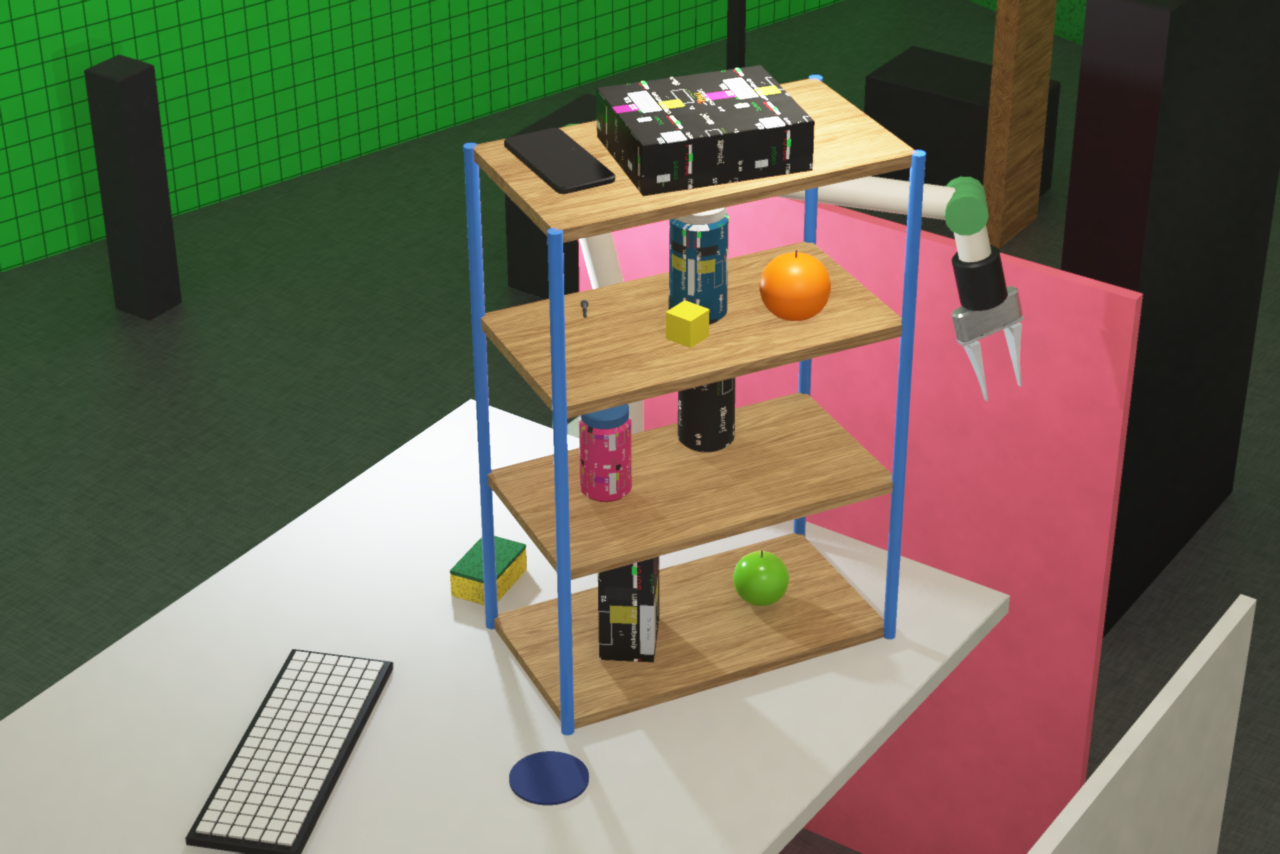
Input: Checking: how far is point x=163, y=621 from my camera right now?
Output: It's roughly 3.05 m from the lens.
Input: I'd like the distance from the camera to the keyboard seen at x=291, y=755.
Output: Somewhere near 2.79 m.
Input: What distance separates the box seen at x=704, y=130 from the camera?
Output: Depth: 2.58 m.
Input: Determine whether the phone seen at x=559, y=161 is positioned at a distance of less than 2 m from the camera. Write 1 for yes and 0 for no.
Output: 0
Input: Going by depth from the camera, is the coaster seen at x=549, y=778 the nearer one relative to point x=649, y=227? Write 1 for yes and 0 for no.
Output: 1
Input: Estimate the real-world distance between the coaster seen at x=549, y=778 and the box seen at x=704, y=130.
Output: ~0.77 m
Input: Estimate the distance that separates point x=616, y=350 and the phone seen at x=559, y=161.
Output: Somewhere around 0.23 m.
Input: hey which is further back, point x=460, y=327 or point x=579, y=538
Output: Point x=460, y=327 is deeper.
